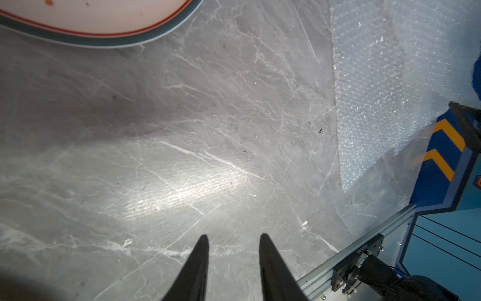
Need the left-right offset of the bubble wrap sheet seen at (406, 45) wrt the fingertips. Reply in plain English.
Should be 28.0 centimeters to the right.
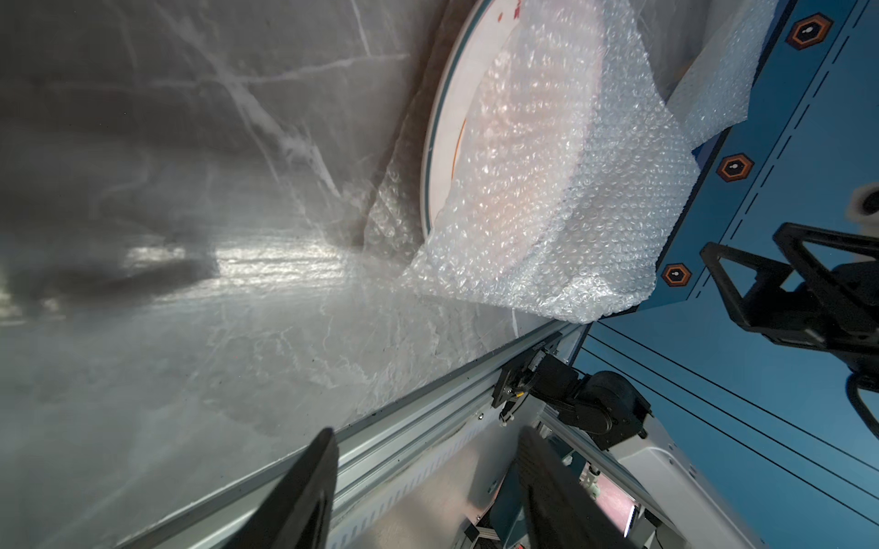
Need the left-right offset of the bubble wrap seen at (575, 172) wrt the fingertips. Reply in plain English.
Should be 11.1 centimeters to the right.
